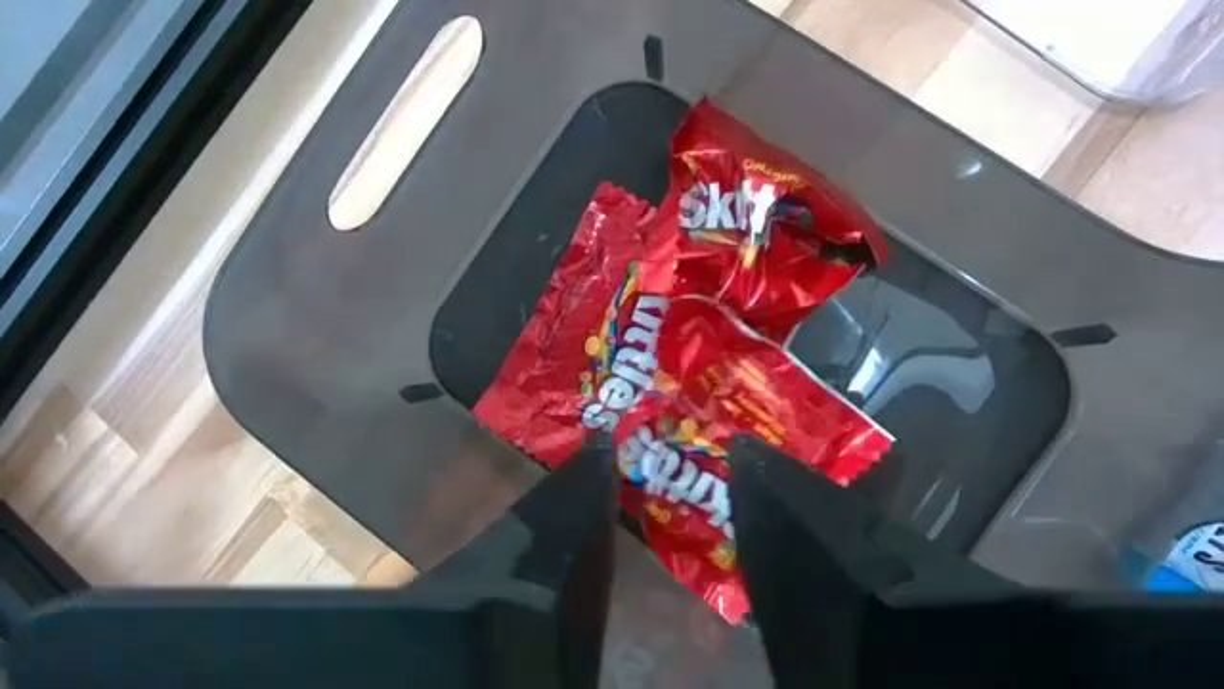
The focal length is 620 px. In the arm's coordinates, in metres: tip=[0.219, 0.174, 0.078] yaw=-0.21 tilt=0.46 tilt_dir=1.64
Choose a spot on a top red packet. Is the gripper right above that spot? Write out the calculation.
Top red packet: pixel (670, 481)
Going straight down, the gripper lands at: (686, 440)
Gap right in the picture ~ -0.005 m
Gap up in the picture ~ -0.011 m
Picture right, in the arm's axes = (cos(yaw), sin(yaw)) = (cos(-0.21), sin(-0.21)) = (0.978, -0.208)
Picture up, in the arm's axes = (-sin(yaw), cos(yaw)) = (0.208, 0.978)
Move = gap right * picture right + gap up * picture up = -0.005 * (0.978, -0.208) + (-0.011) * (0.208, 0.978) = (-0.007, -0.010) m
Target = tip + move = (0.219, 0.174) + (-0.007, -0.010) = (0.212, 0.164) m
Distance to move = sqrt((-0.007)**2 + (-0.010)**2) = 0.012 m
Lined up (within 0.02 m)? 0.012 < 0.02, so yes
